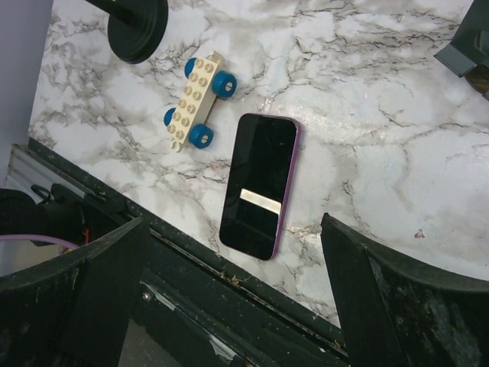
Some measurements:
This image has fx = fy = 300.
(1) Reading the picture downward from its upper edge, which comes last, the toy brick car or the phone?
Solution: the phone
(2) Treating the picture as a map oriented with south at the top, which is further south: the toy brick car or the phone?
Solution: the toy brick car
